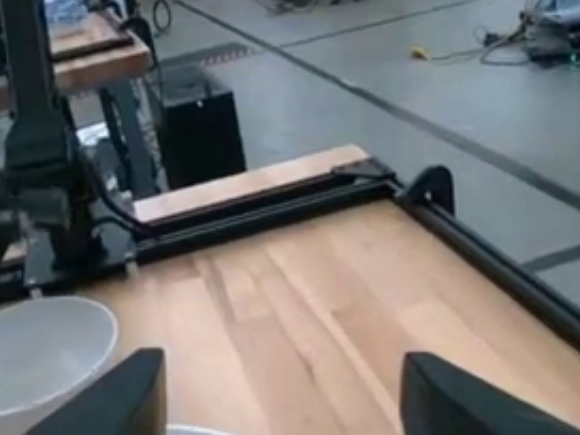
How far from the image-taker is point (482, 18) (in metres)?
4.623

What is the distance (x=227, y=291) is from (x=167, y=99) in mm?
1816

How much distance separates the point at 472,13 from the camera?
15.483ft

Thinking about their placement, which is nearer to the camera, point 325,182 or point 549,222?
point 325,182

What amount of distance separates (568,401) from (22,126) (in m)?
0.489

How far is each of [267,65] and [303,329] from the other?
4.260 metres

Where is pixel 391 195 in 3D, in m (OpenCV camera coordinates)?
(0.114, -0.024, 0.812)

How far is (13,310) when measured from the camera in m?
0.568

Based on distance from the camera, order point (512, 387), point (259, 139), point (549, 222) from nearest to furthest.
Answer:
point (512, 387)
point (549, 222)
point (259, 139)

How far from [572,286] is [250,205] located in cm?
149.9

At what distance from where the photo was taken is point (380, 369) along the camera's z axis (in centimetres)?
54.4

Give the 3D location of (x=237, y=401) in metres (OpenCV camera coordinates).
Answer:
(-0.042, 0.146, 0.535)

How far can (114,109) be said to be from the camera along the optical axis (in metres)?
2.147

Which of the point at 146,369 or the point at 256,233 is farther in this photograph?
the point at 256,233

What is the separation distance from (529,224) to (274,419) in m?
2.052

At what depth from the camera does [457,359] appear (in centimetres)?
54.6

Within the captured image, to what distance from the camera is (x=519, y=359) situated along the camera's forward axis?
53.6 cm

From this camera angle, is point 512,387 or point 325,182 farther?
point 325,182

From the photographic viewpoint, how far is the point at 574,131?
3.028 m

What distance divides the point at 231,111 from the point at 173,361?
1877mm

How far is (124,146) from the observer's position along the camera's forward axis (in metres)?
2.197

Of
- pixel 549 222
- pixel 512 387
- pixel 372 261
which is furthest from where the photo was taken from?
pixel 549 222

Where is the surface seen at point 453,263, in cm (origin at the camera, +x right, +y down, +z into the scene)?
(15.4, 4.5, 67.2)
